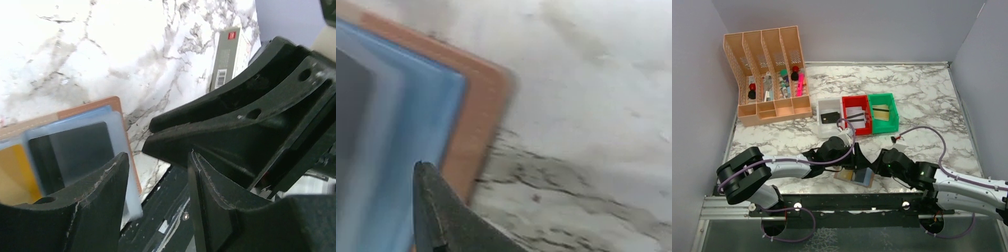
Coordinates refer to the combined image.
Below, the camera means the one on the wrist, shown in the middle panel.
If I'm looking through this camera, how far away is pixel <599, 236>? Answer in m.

0.183 meters

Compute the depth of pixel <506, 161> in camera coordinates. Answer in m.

0.188 meters

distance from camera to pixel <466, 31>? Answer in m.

0.183 meters

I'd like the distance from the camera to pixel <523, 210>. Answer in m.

0.190 meters

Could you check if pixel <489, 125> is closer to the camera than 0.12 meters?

no

